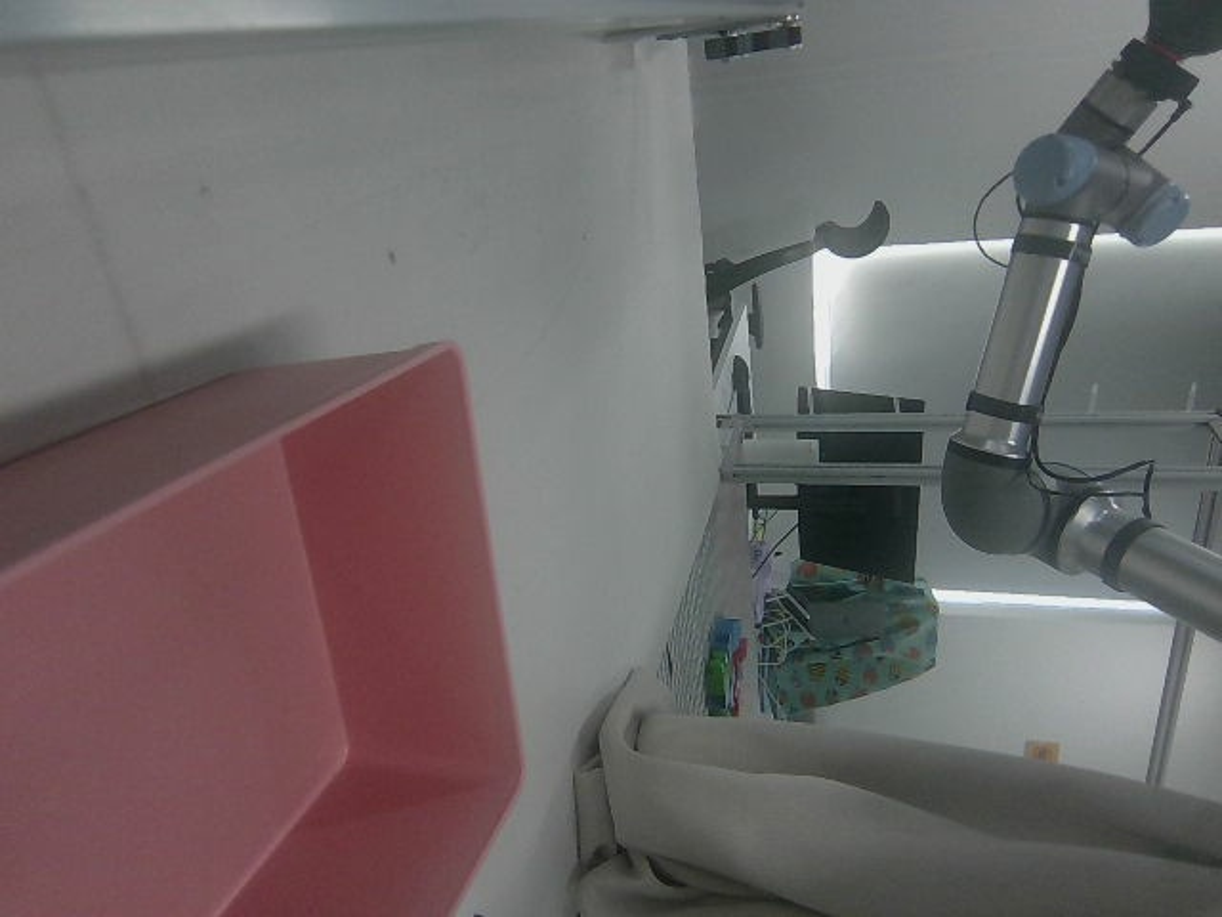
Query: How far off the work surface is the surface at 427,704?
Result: Its height is 5.5 cm.
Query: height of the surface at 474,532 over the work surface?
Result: Its height is 9.7 cm.
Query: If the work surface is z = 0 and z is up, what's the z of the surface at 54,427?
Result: It's 0.0 cm up.
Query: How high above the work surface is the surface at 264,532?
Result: It's 0.0 cm up.
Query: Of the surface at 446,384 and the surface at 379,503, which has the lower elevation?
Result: It's the surface at 379,503.
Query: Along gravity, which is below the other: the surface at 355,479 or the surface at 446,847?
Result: It's the surface at 355,479.
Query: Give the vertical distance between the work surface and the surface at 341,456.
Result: It's 3.5 cm up.
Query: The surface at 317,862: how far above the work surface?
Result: It's 2.8 cm up.
